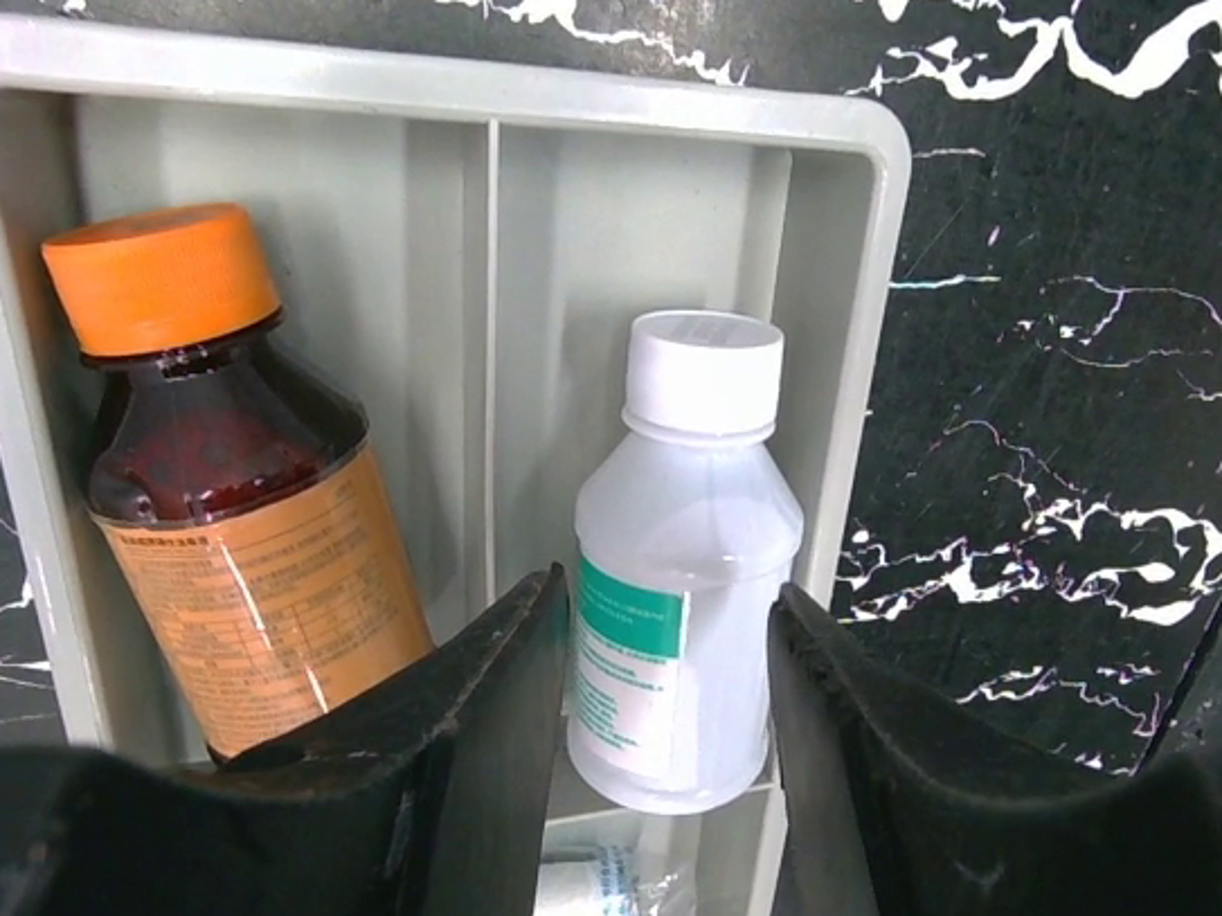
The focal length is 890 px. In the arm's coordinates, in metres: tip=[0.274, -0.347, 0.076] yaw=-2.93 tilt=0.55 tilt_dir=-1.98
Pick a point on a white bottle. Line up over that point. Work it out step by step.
White bottle: at (687, 521)
Spot straight below the gripper: (637, 556)
Gap right in the picture: about 0.010 m
Gap up in the picture: about 0.006 m
Picture right, in the arm's axes = (cos(yaw), sin(yaw)) = (cos(-2.93), sin(-2.93)) = (-0.978, -0.210)
Picture up, in the arm's axes = (-sin(yaw), cos(yaw)) = (0.210, -0.978)
Move = gap right * picture right + gap up * picture up = 0.010 * (-0.978, -0.210) + 0.006 * (0.210, -0.978) = (-0.009, -0.008) m
Goal = tip + move = (0.274, -0.347) + (-0.009, -0.008) = (0.265, -0.355) m
Length of the move = sqrt((-0.009)^2 + (-0.008)^2) = 0.012 m
Lined up before moving (within 0.02 m)? 0.012 < 0.02, so yes
